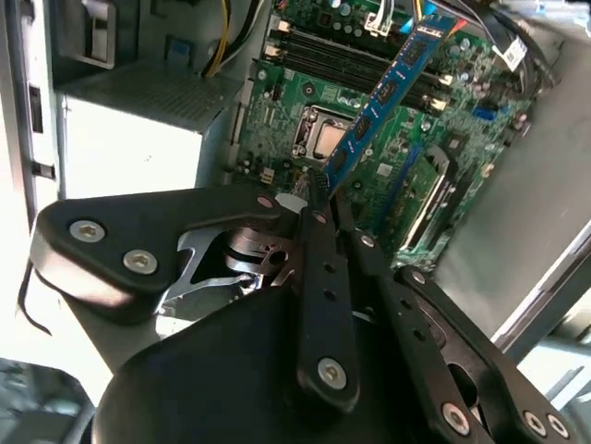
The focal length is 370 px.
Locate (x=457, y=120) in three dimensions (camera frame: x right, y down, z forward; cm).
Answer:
(15.0, -9.1, 33.6)

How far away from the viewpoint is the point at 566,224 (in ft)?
0.838

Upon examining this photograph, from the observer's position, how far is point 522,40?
24.3 cm

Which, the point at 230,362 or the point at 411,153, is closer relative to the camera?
the point at 230,362

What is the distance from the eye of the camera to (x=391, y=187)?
373 millimetres

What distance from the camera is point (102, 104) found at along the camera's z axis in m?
0.202

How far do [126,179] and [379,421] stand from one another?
205 millimetres

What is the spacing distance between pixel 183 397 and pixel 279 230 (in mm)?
67

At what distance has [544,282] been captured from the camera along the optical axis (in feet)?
0.785

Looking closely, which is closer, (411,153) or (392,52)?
(392,52)

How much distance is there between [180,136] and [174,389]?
17.3 cm

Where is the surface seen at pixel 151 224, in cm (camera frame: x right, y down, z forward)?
(-3.3, 0.1, 8.5)

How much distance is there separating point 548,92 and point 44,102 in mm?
370

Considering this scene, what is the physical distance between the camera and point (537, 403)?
8.6cm

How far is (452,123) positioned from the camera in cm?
33.7

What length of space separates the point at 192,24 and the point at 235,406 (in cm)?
33.3

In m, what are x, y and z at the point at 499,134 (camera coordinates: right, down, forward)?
(0.192, -0.079, 0.340)

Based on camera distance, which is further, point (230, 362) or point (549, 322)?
point (549, 322)

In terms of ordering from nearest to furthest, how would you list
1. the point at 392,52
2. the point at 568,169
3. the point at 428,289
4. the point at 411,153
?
the point at 428,289 → the point at 568,169 → the point at 392,52 → the point at 411,153

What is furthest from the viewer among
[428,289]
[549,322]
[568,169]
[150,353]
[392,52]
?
[392,52]

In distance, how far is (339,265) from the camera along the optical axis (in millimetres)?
100

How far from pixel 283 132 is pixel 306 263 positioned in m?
0.272

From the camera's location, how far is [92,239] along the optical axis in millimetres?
74
